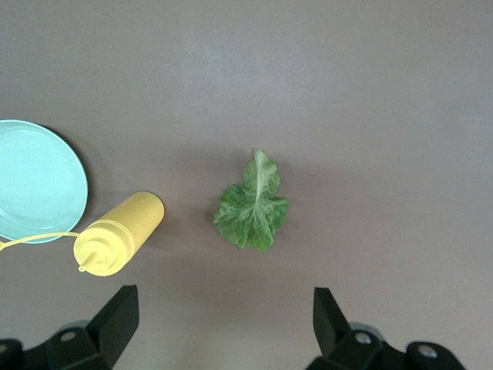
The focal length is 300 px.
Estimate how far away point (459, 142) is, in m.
0.482
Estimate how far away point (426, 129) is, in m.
0.476
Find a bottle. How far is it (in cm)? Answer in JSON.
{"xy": [113, 238], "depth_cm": 34.5}
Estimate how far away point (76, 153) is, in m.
0.478
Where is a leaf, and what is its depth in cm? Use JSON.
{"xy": [250, 213], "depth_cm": 49.0}
